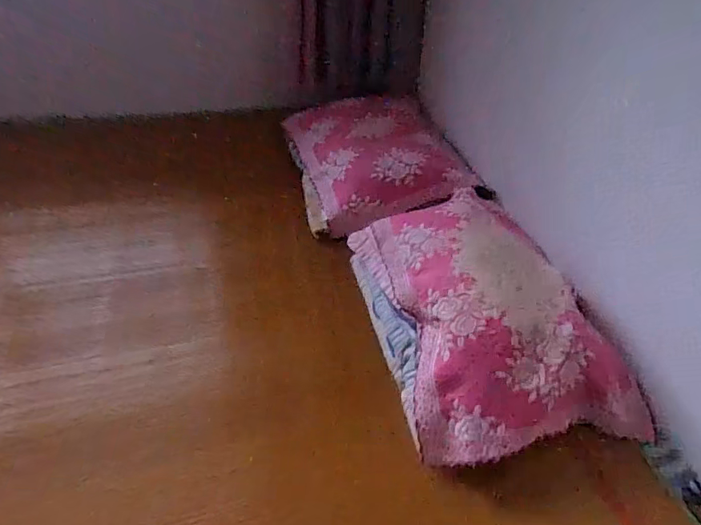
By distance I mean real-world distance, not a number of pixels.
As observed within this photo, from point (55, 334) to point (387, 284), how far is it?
698 mm

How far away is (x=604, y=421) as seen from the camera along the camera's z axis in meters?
0.735

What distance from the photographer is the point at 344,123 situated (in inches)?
55.50

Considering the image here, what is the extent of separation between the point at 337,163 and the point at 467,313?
0.649 metres

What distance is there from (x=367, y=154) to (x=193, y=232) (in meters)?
0.479

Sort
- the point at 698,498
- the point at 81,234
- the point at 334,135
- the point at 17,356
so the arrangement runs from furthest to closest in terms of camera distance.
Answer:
the point at 334,135
the point at 81,234
the point at 17,356
the point at 698,498

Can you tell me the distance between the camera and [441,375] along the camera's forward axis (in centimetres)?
74.9

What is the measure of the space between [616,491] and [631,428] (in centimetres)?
10.6

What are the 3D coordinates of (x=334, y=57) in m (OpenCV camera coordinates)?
(-0.047, -0.629, 1.458)

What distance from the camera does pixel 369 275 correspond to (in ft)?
3.211

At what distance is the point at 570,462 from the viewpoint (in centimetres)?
72.8

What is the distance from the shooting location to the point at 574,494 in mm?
706

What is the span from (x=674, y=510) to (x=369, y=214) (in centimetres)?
81.1

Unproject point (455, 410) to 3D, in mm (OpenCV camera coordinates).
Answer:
(163, 229, 726)

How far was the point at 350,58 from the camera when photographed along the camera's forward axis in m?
1.460

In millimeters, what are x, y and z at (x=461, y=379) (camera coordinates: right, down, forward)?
(174, 184, 734)

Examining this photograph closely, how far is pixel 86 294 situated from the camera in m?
1.086

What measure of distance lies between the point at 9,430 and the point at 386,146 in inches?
38.90

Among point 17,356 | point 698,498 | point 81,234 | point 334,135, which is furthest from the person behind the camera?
point 334,135

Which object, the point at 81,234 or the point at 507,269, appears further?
the point at 81,234

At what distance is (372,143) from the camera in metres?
1.286

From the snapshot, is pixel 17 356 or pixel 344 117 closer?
pixel 17 356

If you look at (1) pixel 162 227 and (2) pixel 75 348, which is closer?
(2) pixel 75 348
